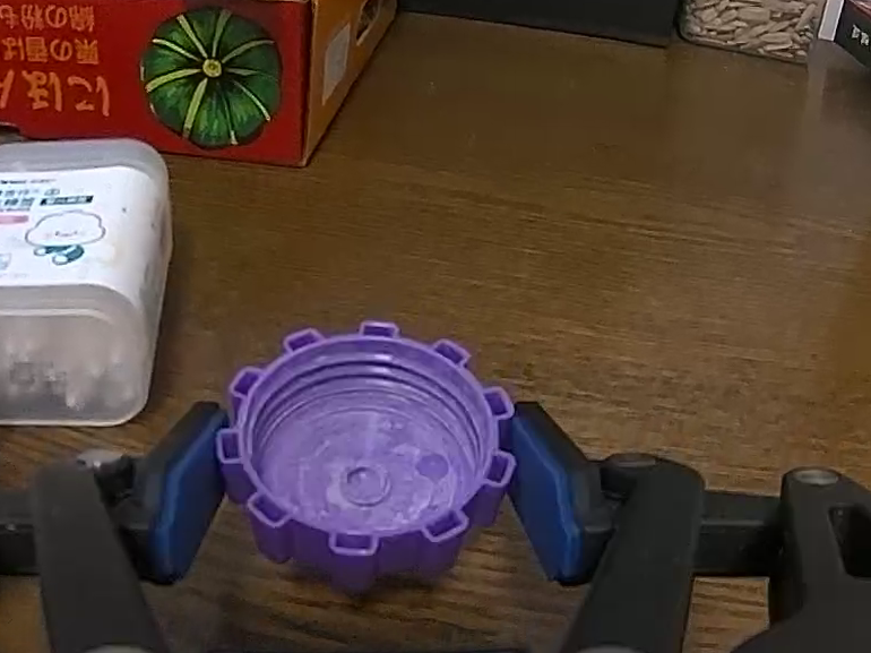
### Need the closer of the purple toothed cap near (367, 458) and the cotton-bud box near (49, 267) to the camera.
the purple toothed cap

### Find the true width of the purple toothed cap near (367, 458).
around 0.046m

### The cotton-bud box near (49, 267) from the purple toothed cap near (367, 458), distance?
around 0.098m

